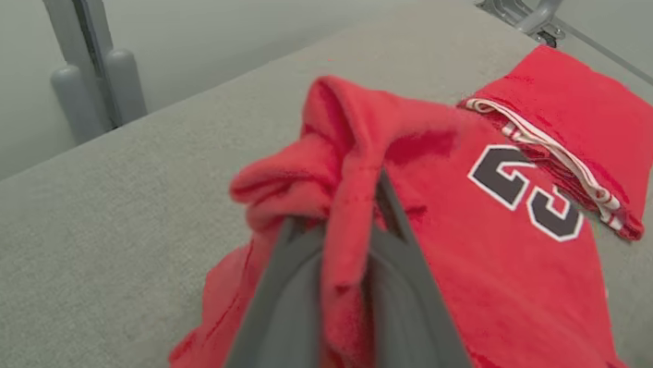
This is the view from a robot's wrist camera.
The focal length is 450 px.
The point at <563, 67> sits 0.494 meters from the camera.
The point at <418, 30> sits 0.552 meters from the camera.
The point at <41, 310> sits 0.297 meters from the camera.
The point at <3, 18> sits 0.505 meters from the camera.
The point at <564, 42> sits 1.176 meters from the camera.
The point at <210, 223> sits 0.343 meters from the camera.
